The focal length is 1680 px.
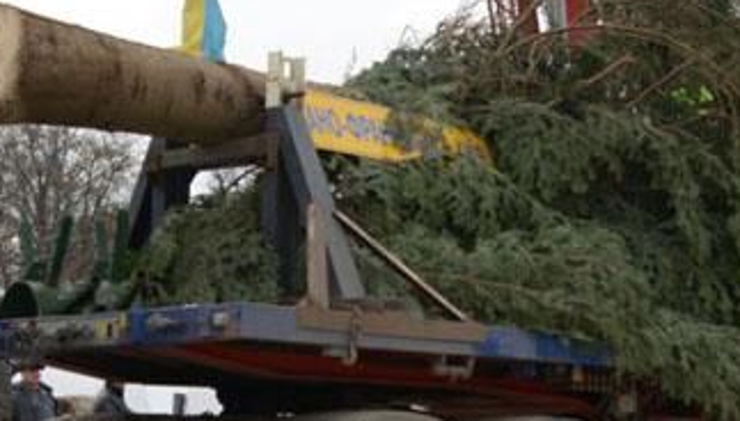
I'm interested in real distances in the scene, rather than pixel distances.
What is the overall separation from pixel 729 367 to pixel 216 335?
311 centimetres

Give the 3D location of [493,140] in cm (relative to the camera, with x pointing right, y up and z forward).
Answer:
(72, 41, 978)

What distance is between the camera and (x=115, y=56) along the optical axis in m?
7.86

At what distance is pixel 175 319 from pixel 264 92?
1.63 meters

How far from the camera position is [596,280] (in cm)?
890

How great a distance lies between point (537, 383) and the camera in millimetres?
9198

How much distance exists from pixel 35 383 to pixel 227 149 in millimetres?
1542

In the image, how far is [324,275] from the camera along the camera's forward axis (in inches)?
313

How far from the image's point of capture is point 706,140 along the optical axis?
33.7 feet

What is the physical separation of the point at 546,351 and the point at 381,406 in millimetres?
902

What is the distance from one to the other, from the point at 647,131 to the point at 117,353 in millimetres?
3501

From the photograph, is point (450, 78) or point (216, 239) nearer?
point (216, 239)

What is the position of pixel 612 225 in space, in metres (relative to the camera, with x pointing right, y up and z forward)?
(1.40, -0.08, 9.66)

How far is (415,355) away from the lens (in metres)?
8.22

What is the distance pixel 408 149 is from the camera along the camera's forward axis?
918 cm

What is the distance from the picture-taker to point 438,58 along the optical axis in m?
10.5

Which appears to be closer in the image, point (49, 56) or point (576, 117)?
point (49, 56)

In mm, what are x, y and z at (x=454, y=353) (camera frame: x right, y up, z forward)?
(415, -698, 8259)

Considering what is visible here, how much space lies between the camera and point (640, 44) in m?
10.4

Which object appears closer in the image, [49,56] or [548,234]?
[49,56]

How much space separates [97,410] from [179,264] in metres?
1.02
